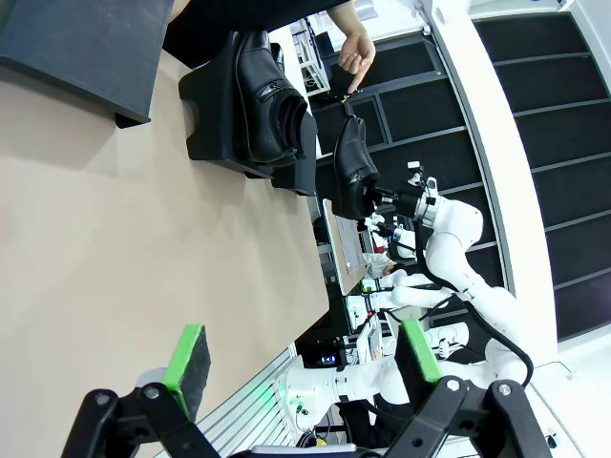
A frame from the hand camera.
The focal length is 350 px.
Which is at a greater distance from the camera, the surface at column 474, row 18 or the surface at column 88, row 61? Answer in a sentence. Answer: The surface at column 474, row 18 sits farther back.
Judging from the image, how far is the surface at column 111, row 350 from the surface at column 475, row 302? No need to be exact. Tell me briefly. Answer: Looks like 0.8 meters.
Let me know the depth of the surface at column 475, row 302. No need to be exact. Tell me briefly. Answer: 0.8 meters or so.
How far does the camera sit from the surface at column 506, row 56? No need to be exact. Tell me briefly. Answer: Depth: 4.0 meters.
